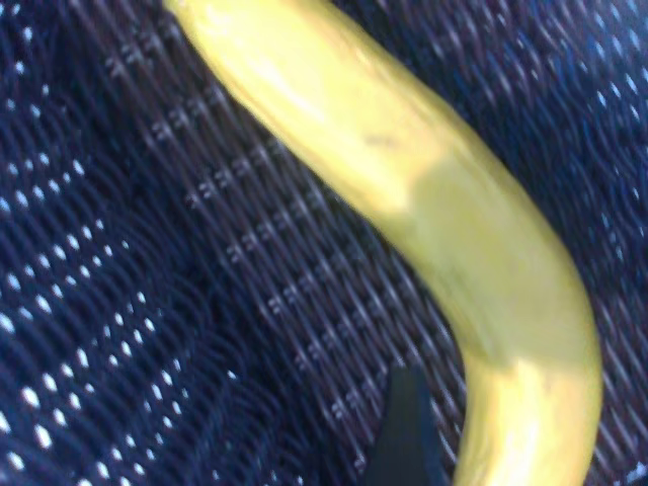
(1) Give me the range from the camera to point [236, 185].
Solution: 20.3 cm.
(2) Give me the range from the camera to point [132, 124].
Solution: 19.3 cm.
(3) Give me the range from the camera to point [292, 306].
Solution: 21.2 cm.
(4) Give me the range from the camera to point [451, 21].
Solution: 20.7 cm.
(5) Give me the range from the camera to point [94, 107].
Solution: 19.0 cm.
